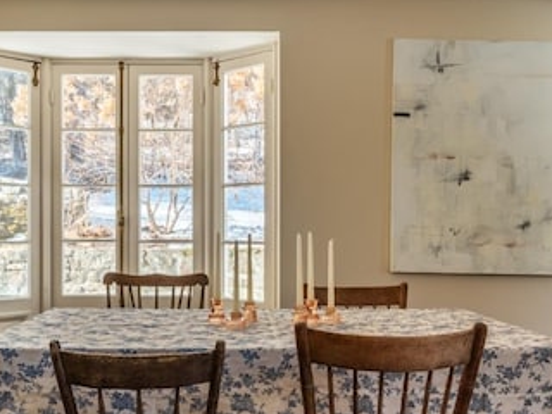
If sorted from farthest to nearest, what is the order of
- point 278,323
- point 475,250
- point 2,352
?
1. point 475,250
2. point 278,323
3. point 2,352

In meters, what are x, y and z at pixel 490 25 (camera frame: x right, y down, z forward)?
(1.20, -1.02, 3.59)

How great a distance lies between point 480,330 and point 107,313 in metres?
1.43

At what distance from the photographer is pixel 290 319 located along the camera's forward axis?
7.29 feet

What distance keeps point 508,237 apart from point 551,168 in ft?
1.47

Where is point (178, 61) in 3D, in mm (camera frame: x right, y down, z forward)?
(-623, -923, 3927)

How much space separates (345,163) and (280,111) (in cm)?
47

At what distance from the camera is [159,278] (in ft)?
9.05

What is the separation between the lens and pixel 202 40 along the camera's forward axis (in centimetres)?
360

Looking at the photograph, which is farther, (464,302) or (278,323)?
(464,302)

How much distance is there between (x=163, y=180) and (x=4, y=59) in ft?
3.99

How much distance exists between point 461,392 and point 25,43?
315 cm

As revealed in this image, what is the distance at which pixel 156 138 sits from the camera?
12.8 ft

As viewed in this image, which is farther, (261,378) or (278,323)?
(278,323)

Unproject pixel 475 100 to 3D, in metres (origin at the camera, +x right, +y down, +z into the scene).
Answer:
(1.10, -0.59, 3.54)

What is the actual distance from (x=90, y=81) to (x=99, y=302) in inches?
55.5

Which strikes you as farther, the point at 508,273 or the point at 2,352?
the point at 508,273

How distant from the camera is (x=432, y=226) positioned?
3506 millimetres

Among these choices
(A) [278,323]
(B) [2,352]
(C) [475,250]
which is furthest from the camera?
(C) [475,250]

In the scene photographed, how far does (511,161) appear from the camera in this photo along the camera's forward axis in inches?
140

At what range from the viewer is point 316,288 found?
2626 mm

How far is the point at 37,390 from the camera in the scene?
5.32 ft

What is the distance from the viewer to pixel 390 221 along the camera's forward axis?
11.5ft
